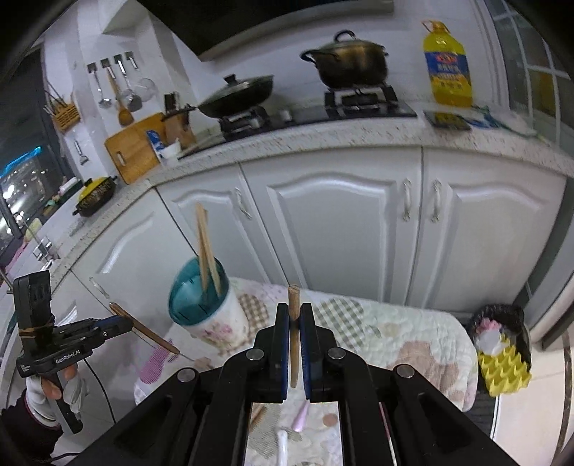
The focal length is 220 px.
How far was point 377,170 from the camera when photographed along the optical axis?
42.2 cm

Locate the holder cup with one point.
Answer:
(205, 308)

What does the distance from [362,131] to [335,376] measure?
41.3 cm

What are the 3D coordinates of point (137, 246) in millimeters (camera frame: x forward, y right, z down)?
(702, -581, -31)

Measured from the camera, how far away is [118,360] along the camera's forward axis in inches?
23.78

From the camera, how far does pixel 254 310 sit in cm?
43.2

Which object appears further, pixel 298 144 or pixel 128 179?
pixel 128 179

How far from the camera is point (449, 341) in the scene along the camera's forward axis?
0.265 meters

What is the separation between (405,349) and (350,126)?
403 millimetres

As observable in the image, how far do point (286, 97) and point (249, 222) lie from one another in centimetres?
65.6

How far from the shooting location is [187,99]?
0.901 metres

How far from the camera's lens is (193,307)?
34.1 cm

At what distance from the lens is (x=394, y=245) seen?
21.34 inches

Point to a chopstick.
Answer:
(294,337)

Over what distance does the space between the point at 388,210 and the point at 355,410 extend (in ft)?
1.648

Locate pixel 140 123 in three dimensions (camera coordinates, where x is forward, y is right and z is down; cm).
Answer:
(80.5, -77.3, -68.6)

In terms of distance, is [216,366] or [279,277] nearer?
[216,366]

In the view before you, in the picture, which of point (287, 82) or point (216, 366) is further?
point (287, 82)

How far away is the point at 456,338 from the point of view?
263mm
